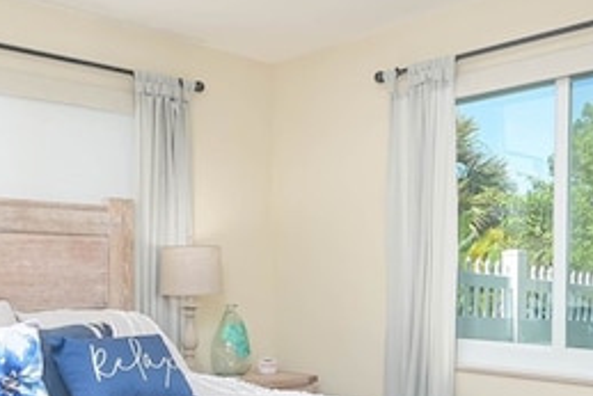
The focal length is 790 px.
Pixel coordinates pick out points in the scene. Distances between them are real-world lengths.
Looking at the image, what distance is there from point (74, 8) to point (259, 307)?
6.29ft

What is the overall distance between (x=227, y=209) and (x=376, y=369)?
122 cm

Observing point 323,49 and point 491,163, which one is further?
point 323,49

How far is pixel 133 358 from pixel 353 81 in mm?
2169

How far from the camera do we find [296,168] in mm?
4554

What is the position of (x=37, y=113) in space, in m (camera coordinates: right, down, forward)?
(-1.23, -0.39, 3.71)

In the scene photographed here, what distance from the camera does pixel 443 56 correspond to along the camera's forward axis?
12.6 feet

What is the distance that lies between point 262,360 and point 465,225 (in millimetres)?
1337

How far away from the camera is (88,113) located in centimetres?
389

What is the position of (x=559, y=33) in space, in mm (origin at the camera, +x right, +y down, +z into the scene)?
(1093, -679, 3398)

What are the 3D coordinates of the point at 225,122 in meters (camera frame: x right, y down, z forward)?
(-0.41, -0.42, 4.49)

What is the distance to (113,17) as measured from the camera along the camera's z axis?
12.9 ft

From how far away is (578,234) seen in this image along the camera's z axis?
134 inches

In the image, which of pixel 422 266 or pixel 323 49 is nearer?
pixel 422 266

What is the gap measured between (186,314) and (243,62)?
1.55 meters

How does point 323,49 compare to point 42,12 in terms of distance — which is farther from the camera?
point 323,49

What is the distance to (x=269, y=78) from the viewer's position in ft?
15.6

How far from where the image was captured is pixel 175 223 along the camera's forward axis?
13.4 ft

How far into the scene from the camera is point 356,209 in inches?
165

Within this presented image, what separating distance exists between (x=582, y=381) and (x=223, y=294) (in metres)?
1.99

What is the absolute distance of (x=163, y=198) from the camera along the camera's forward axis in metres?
4.05
